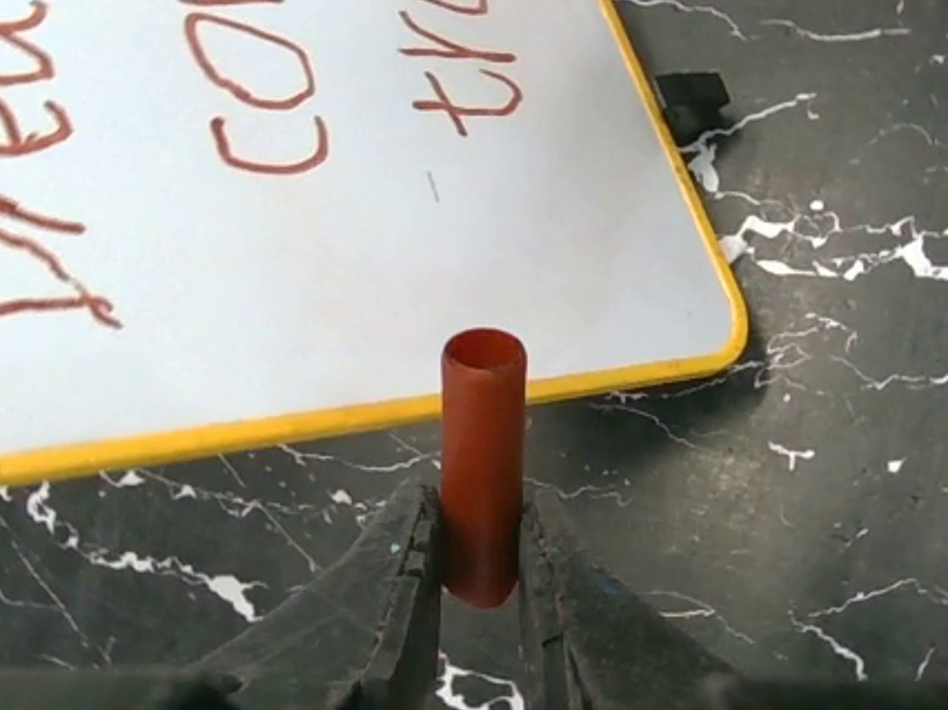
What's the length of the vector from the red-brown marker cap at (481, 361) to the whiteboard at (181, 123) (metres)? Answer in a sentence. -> It comes to 0.165 m.
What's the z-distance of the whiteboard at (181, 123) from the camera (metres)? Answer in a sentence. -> It's 0.252 m away.
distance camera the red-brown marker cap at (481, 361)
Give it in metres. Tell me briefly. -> 0.123 m or so.
